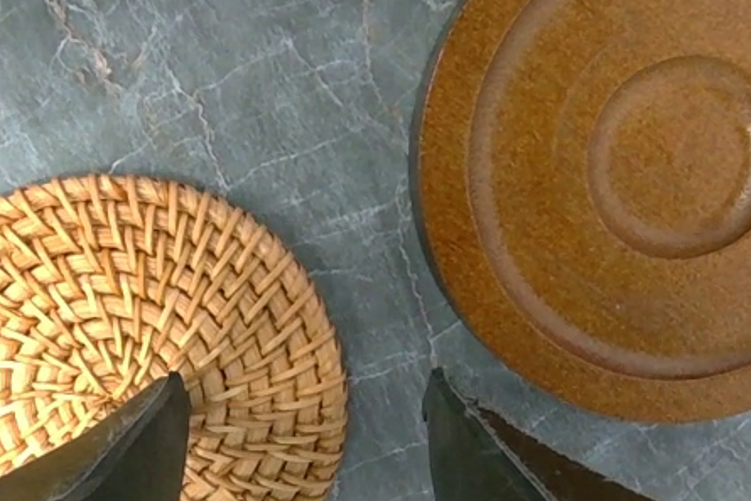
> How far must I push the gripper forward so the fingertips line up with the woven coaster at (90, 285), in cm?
1.6
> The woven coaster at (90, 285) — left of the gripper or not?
yes
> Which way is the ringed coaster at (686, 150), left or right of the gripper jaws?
right
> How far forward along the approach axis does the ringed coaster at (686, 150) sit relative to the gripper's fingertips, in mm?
38
